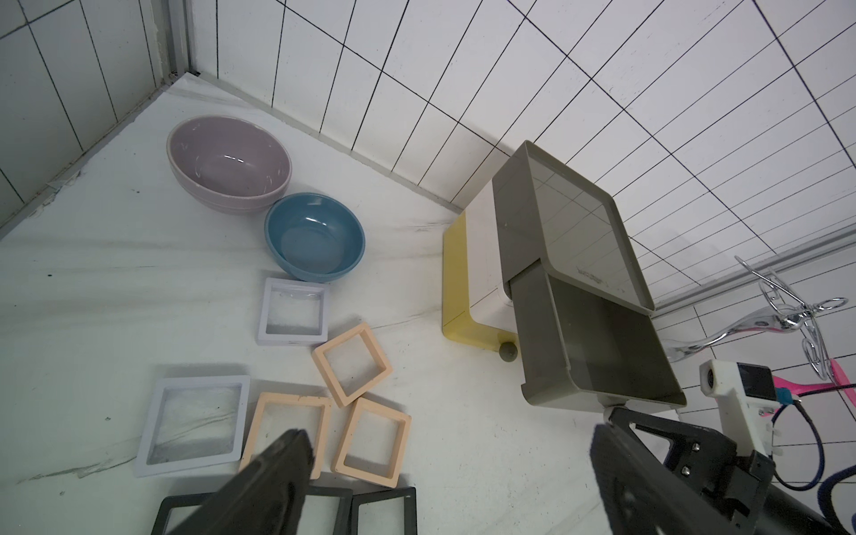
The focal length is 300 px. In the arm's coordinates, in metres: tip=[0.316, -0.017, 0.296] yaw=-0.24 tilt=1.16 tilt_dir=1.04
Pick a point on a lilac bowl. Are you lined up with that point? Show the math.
Lilac bowl: at (230, 162)
Going straight down, the gripper lands at: (283, 471)
Offset right in the picture ≈ -0.151 m
Offset up in the picture ≈ 0.312 m
Picture right, in the arm's axes = (cos(yaw), sin(yaw)) = (cos(-0.24), sin(-0.24)) = (0.971, -0.238)
Picture up, in the arm's axes = (-sin(yaw), cos(yaw)) = (0.238, 0.971)
Move = offset right · picture right + offset up · picture up = -0.151 · (0.971, -0.238) + 0.312 · (0.238, 0.971) = (-0.072, 0.339) m
Goal = tip + move = (0.316, -0.017) + (-0.072, 0.339) = (0.244, 0.322) m
Distance to move = √((-0.072)² + 0.339²) = 0.347 m
Lined up (within 0.02 m)? 0.347 ≥ 0.02, so no
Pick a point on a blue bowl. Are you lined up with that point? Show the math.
Blue bowl: at (313, 231)
Going straight down, the gripper lands at: (283, 471)
Offset right in the picture ≈ -0.034 m, ignoring height (the point only appears right of the landing spot because of the viewpoint)
Offset up in the picture ≈ 0.261 m
Picture right, in the arm's axes = (cos(yaw), sin(yaw)) = (cos(-0.24), sin(-0.24)) = (0.971, -0.238)
Picture up, in the arm's axes = (-sin(yaw), cos(yaw)) = (0.238, 0.971)
Move = offset right · picture right + offset up · picture up = -0.034 · (0.971, -0.238) + 0.261 · (0.238, 0.971) = (0.029, 0.262) m
Goal = tip + move = (0.316, -0.017) + (0.029, 0.262) = (0.345, 0.245) m
Distance to move = √(0.029² + 0.262²) = 0.264 m
Lined up (within 0.02 m)? 0.264 ≥ 0.02, so no
